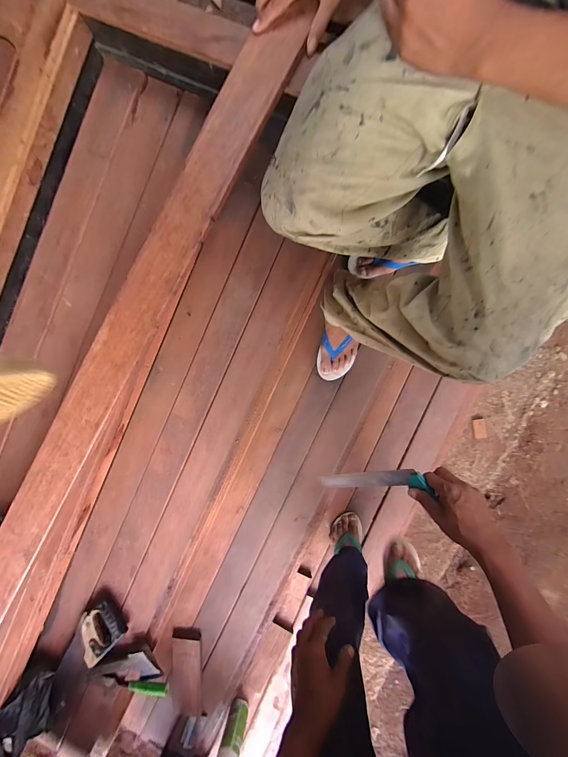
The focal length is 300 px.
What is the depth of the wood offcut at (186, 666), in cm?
92.4
